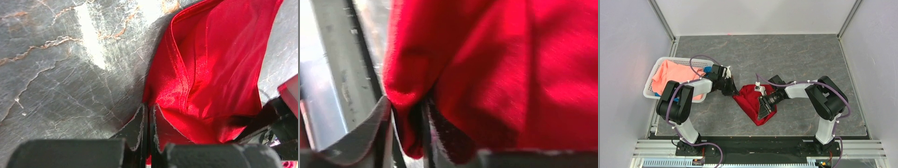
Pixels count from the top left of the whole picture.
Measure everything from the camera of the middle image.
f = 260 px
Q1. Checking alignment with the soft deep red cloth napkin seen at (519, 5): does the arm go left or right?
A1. I'm going with right.

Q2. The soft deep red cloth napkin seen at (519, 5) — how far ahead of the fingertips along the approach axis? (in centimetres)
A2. 0.8 centimetres in the pointing direction.

